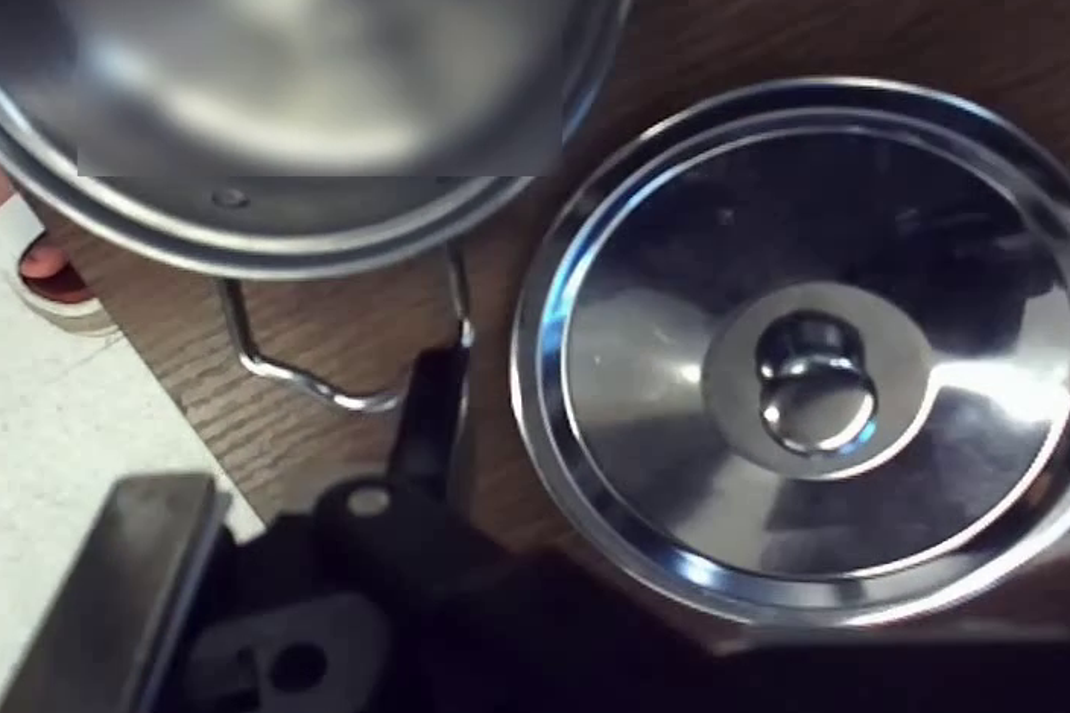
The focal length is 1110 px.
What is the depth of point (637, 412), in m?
0.179
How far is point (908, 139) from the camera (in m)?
0.160
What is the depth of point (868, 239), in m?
0.165
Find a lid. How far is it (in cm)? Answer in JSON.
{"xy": [824, 286], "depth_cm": 16.8}
